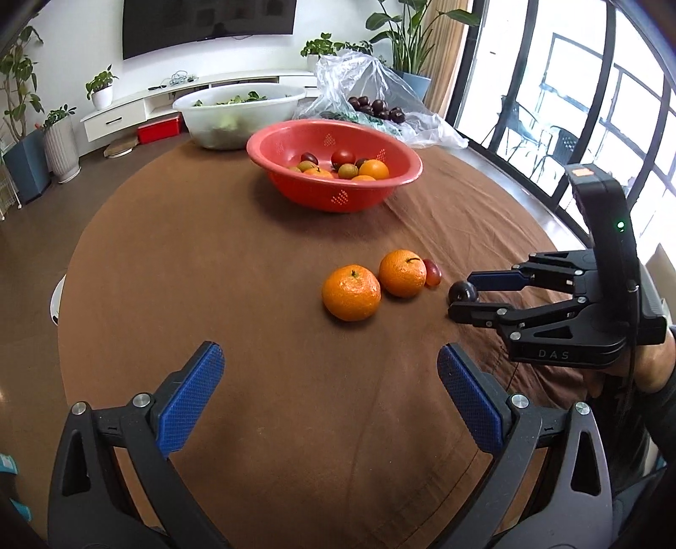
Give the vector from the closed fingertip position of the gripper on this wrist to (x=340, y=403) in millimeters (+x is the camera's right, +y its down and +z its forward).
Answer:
(7, 46, 14)

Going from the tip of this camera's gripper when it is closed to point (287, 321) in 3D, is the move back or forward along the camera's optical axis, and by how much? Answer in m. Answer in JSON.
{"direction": "forward", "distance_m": 0.049}

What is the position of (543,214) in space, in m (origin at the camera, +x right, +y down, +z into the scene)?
(1.645, -0.432, 1.468)

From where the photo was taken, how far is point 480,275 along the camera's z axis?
20.3cm

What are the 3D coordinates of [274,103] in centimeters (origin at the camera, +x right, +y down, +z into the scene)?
(-7.6, -23.2, 30.1)

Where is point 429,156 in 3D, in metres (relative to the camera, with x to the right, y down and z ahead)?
(0.192, -0.221, 0.441)

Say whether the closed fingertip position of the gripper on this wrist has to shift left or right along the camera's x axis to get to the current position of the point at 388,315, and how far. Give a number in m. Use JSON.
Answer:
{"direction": "right", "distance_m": 0.044}

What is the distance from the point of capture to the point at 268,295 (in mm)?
192

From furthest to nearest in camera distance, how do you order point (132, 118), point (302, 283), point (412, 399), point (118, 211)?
point (132, 118) > point (118, 211) > point (302, 283) > point (412, 399)

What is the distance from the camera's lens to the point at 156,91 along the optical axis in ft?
3.929

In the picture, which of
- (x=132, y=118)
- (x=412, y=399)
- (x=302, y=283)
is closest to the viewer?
(x=412, y=399)

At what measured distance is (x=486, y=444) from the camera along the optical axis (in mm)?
57

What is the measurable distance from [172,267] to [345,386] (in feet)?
0.564

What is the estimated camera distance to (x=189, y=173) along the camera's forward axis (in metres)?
0.304

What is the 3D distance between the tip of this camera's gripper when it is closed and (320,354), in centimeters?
4.1

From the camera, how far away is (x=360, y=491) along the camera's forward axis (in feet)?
0.350

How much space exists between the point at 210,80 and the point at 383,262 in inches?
76.30

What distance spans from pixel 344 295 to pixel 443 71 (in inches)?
107.03

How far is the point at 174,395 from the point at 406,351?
0.150 metres

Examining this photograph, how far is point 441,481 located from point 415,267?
0.509ft

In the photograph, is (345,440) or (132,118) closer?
(345,440)

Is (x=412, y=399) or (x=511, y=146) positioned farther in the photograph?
(x=511, y=146)

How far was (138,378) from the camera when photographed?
13.1 centimetres

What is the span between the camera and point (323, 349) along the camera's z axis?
16.9cm

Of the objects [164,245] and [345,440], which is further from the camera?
[164,245]

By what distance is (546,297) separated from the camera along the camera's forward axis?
0.226 meters

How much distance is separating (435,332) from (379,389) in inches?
2.62
